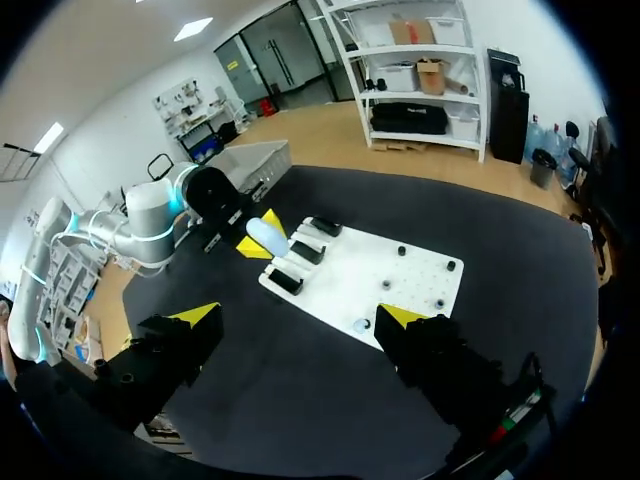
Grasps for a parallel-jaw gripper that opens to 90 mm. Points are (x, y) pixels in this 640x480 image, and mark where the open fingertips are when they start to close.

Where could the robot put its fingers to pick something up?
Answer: [[362, 341], [363, 313]]

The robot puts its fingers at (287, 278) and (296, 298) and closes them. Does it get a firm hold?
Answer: No

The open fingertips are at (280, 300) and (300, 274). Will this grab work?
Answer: Yes

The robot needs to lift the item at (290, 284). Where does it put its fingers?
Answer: [[283, 298], [299, 277]]

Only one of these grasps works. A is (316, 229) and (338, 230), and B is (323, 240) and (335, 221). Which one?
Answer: B

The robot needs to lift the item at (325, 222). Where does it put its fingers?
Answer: [[318, 244], [335, 216]]

